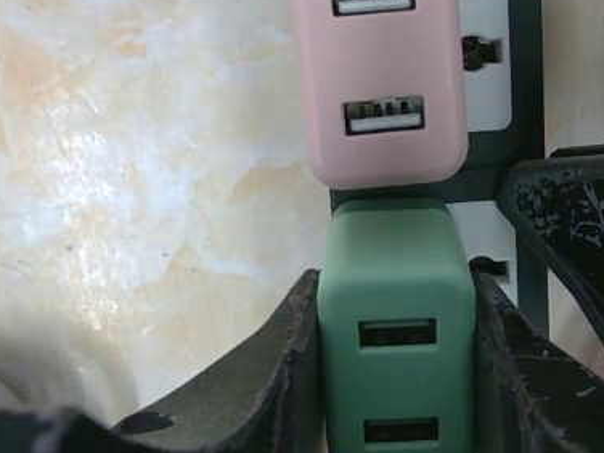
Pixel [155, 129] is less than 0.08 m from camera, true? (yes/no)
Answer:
no
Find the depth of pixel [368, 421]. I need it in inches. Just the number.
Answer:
4.6
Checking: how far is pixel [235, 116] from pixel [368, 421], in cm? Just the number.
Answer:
9.5
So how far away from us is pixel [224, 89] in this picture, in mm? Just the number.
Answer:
182
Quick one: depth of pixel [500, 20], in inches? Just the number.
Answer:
5.5
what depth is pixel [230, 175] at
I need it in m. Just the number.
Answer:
0.187
